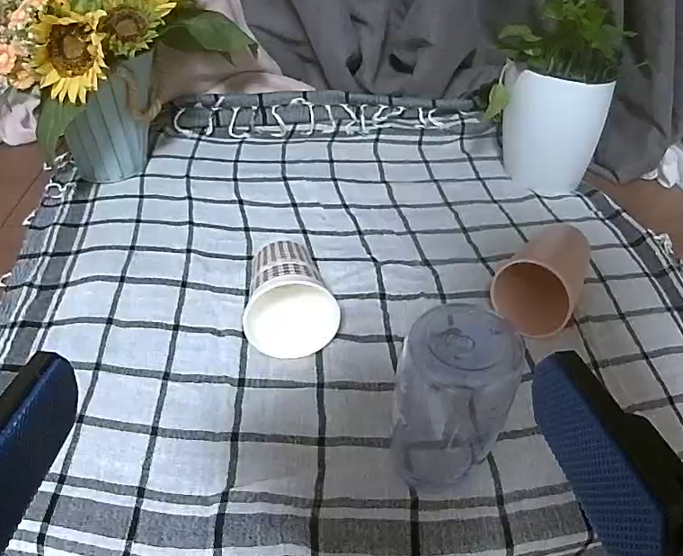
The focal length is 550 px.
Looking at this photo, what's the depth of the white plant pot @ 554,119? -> 58.7 cm
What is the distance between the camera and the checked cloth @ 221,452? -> 36.6 cm
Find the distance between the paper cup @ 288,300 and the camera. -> 41.6 cm
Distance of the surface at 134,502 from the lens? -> 32.7 cm
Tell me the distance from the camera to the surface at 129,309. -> 46.9 cm
